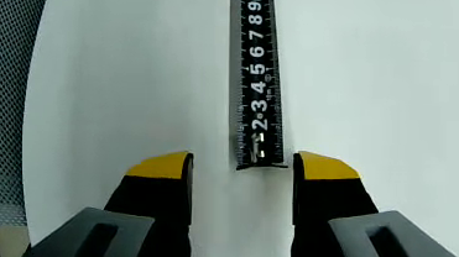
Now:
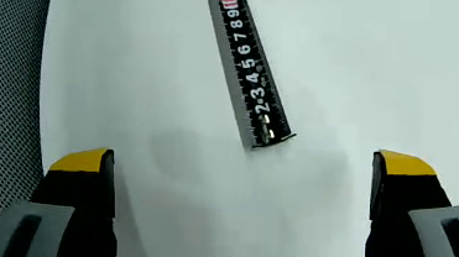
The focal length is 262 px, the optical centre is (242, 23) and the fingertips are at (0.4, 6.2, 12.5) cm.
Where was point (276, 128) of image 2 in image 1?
[269, 150]
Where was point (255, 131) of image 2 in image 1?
[245, 148]
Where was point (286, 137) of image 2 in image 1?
[276, 164]
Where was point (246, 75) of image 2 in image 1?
[252, 83]
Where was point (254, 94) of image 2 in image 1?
[254, 106]
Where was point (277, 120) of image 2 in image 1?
[272, 142]
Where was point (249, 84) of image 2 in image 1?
[252, 94]
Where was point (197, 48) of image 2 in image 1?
[206, 36]
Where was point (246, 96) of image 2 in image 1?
[245, 107]
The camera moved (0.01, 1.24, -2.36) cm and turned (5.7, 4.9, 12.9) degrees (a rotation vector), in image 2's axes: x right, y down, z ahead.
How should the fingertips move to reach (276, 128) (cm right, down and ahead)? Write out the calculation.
Match in image 1: (269, 150)
Lens distortion: significant, but it mostly cancels in the depth
Without the rotation = (269, 150) rotated by (-5.7, -4.9, -12.9) degrees = (279, 175)
Disparity in y = 175 - 128 = 47 px
Pixels from centre = 175 - 23 = 152 px
Depth = (focal length × move down - pixels from centre × move ahead) / disparity = (262 × 1.24 - 152 × (-2.36)) / 47 = (324.88 - (-358.72)) / 47 = 683.6 / 47 = 14.5 cm
Right of the camera ≈ 2.0 cm
Down from the camera ≈ 6.3 cm
From the fingertips = (right, down, depth) - fingertips = (2.0, 6.3, 14.5) - (0.4, 6.2, 12.5) = (1.6, 0.1, 2.0) cm
Would closing now pinch that exact spot? no
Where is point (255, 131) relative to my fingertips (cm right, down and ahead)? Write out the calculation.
Match in image 1: (245, 148)
Lens distortion: significant, but it mostly cancels in the depth
Without the rotation = (245, 148) rotated by (-5.7, -4.9, -12.9) degrees = (255, 180)
Disparity in y = 180 - 131 = 49 px
Pixels from centre = 180 - 23 = 157 px
Depth = (focal length × move down - pixels from centre × move ahead) / disparity = (262 × 1.24 - 157 × (-2.36)) / 49 = (324.88 - (-370.52)) / 49 = 695.4 / 49 = 14.2 cm
Right of the camera ≈ 0.7 cm
Down from the camera ≈ 6.3 cm
From the fingertips = (right, down, depth) - fingertips = (0.7, 6.3, 14.2) - (0.4, 6.2, 12.5) = (0.3, 0.1, 1.7) cm
Would closing now pinch that exact spot? no
